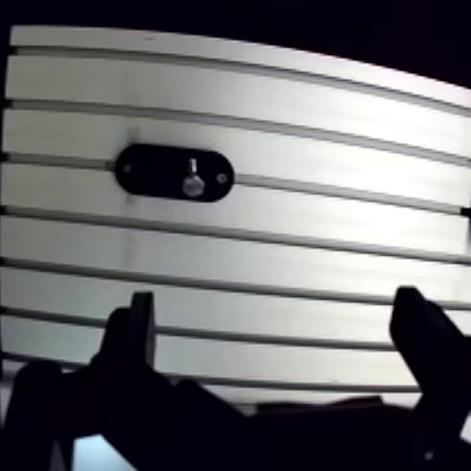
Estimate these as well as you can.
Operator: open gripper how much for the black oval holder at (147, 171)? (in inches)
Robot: Around 1.8 in across.
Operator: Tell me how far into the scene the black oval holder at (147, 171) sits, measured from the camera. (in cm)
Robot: 42.2 cm, roughly.
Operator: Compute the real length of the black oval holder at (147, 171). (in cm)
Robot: Probably 10.7 cm.
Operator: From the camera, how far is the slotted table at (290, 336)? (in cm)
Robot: Looks like 47.3 cm.
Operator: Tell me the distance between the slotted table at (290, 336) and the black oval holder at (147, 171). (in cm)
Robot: They're about 21.0 cm apart.
